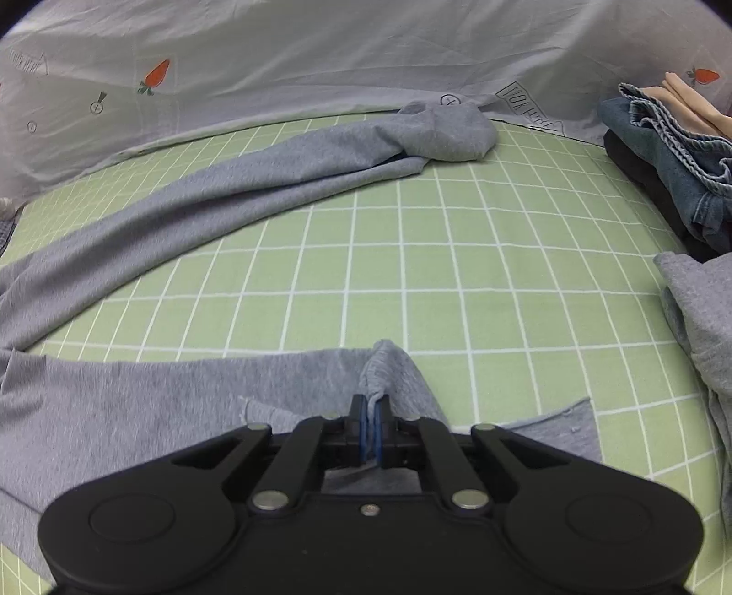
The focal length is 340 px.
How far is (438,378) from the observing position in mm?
190

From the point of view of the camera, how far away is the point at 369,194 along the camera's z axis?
29.7cm

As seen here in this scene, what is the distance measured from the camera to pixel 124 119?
15.46 inches

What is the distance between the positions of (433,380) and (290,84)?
461 mm

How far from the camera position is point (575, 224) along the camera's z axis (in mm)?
268

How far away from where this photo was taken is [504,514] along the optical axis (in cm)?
4.9

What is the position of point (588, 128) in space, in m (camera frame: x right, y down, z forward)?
(0.327, -0.286, 0.383)

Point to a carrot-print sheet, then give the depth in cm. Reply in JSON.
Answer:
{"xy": [320, 60], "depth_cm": 37.9}

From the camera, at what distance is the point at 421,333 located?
0.208 metres

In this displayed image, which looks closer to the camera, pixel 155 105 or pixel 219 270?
pixel 219 270

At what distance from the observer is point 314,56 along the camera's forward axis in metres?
0.373

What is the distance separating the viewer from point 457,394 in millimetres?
184

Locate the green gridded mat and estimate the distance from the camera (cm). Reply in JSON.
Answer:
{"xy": [412, 256], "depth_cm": 24.7}

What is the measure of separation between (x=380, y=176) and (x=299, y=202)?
3.18 inches

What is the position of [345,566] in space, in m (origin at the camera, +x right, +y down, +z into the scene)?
(-0.004, 0.037, 0.040)

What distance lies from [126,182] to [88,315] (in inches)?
10.31

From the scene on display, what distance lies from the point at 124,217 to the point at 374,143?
0.266 meters

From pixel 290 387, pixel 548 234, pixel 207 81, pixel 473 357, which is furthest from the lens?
pixel 207 81

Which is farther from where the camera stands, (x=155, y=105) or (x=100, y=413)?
(x=155, y=105)
